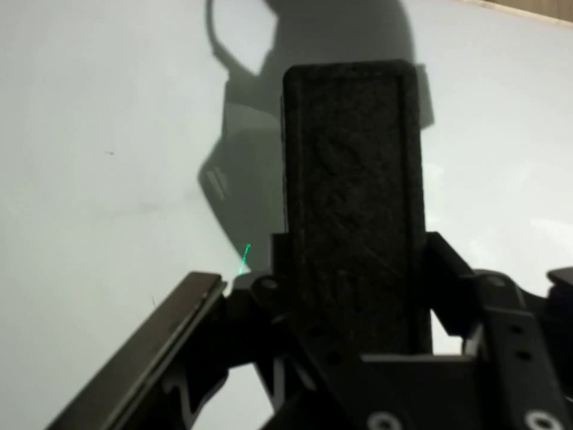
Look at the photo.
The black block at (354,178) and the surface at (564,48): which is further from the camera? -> the surface at (564,48)
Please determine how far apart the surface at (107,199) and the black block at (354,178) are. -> approx. 19.8 centimetres
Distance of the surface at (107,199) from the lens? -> approx. 28.8 centimetres
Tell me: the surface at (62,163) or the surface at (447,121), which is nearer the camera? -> the surface at (62,163)
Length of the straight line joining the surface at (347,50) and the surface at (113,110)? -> approx. 20.9 centimetres
